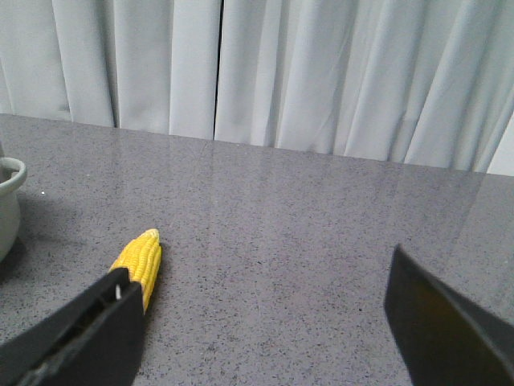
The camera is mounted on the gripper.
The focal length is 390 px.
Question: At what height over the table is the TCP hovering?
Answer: 23.7 centimetres

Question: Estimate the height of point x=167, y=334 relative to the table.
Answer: 0.0 centimetres

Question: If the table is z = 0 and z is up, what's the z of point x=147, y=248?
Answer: 4.1 centimetres

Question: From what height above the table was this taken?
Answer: 32.0 centimetres

